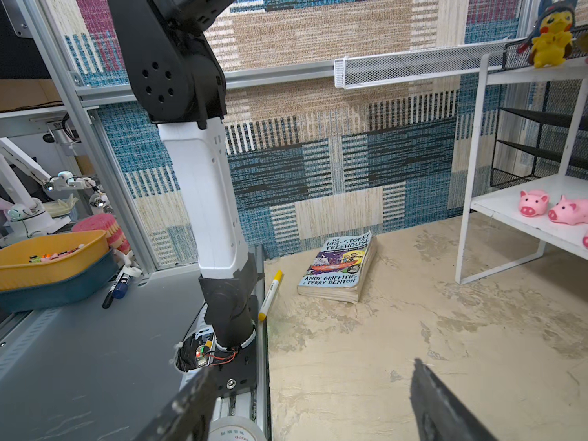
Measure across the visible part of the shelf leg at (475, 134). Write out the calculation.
True size ~ 35.4 cm
Opposite edges: (458, 283), (485, 54)
Apparent size = sqrt((485 - 458)**2 + (283 - 54)**2) = 231 px
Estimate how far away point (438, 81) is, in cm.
66.7
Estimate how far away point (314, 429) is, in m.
0.330
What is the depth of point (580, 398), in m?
0.318
